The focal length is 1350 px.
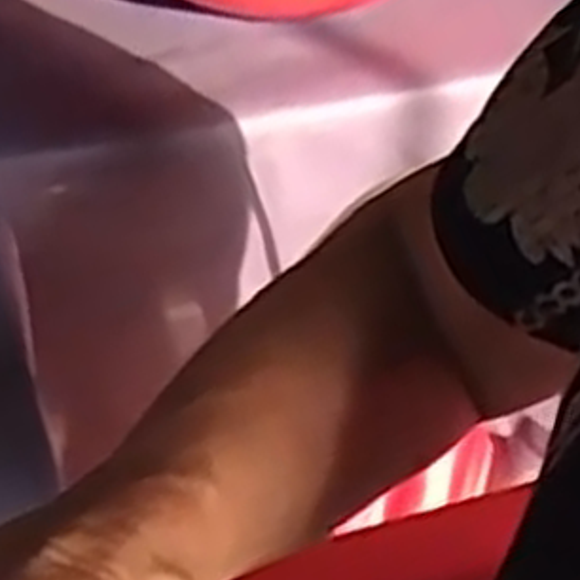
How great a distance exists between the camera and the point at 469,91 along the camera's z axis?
70.8cm

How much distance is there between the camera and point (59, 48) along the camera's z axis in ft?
2.369

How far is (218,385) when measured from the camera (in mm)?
364

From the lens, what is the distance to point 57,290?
0.674 metres

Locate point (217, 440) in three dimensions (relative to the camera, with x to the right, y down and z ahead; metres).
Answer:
(-0.018, 0.037, 0.338)

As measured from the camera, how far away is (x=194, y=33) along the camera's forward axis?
0.736 m

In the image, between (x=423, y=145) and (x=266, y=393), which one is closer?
(x=266, y=393)

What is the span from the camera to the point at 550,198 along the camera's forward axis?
13.66 inches

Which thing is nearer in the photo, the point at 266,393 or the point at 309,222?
the point at 266,393

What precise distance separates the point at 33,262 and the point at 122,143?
2.89 inches

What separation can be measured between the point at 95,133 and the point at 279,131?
0.307ft

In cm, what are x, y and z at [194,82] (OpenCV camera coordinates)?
(-4.9, -10.7, 69.4)

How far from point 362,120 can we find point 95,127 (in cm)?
13.8

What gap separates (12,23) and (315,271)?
39.8 centimetres

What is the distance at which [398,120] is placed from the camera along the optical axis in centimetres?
70.6

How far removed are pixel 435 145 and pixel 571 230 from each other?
38.4cm

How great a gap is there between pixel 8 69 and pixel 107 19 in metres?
0.069

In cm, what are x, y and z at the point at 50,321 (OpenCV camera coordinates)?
(-12.1, 1.6, 68.2)

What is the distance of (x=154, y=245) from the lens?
27.06 inches

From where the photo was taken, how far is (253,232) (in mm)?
707
